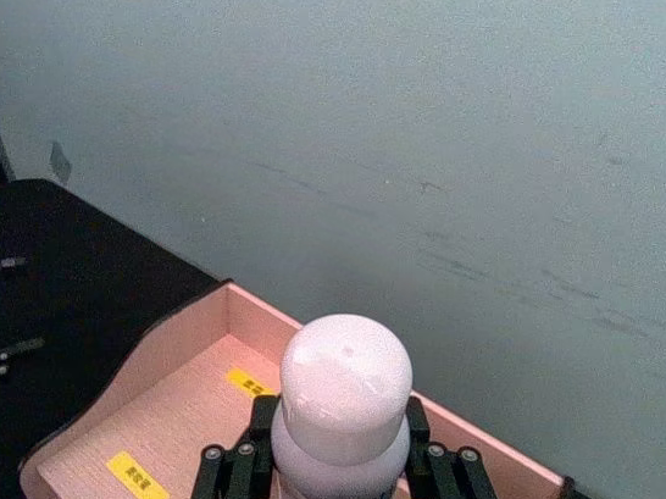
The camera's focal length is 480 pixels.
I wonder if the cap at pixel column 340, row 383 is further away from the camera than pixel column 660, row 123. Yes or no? No
